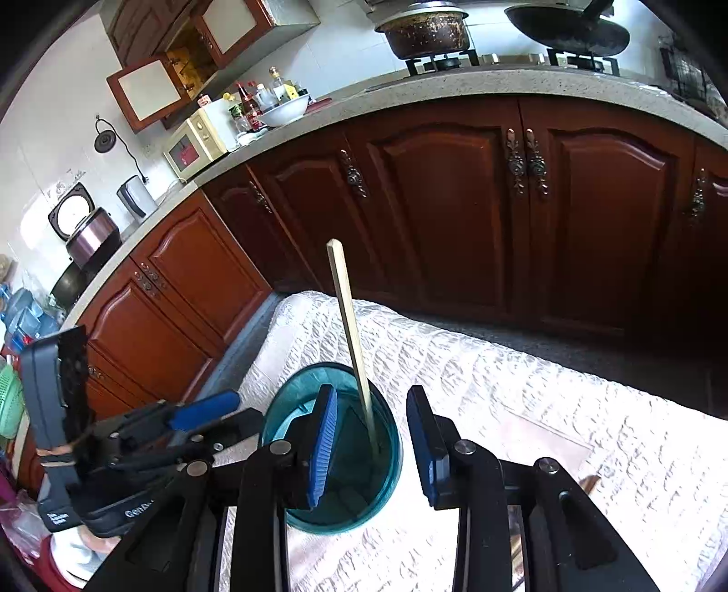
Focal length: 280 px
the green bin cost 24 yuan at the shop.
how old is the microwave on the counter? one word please unknown
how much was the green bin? the green bin was 24 yuan.
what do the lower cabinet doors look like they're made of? they look like they're made of dark reddish-brown wood.
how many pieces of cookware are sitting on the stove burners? there are two, a pot and a frying pan or wok.
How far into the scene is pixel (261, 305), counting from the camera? Roughly 1387 mm.
